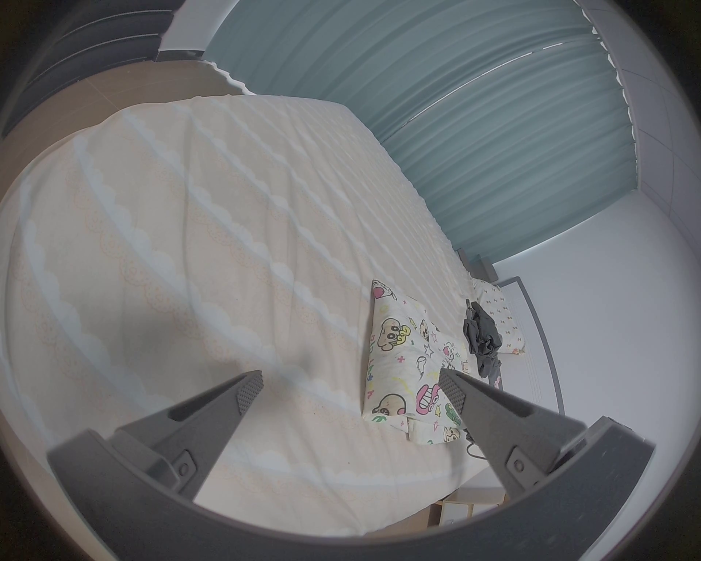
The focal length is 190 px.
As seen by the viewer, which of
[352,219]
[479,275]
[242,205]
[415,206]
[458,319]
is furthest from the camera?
[479,275]

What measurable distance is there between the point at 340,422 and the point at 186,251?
206 mm

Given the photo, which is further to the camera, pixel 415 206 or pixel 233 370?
pixel 415 206

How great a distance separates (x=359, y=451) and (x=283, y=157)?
40.8 centimetres

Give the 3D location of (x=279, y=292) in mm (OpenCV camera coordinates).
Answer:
(-67, 11, 176)

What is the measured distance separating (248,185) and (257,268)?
0.366 feet

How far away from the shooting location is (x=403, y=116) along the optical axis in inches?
39.94

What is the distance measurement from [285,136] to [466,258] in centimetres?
203.6

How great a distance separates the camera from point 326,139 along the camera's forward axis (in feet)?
1.390

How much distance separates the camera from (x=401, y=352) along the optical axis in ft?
0.667

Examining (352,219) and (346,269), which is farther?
(352,219)

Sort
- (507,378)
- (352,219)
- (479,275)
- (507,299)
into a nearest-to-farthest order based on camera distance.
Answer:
(352,219) → (507,378) → (507,299) → (479,275)

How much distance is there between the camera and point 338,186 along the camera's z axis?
0.355 m

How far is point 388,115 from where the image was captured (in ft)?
3.391

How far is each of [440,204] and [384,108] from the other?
881mm

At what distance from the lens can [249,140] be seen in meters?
0.222

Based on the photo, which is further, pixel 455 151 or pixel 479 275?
pixel 479 275

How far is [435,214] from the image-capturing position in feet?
5.062

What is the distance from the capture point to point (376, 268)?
0.335m

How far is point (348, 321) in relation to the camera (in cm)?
23.1

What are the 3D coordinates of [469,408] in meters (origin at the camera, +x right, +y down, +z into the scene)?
(0.050, 0.053, 0.062)

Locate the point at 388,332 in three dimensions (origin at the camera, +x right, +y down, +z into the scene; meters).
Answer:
(0.048, 0.063, 0.223)

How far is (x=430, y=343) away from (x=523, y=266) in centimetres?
202.3
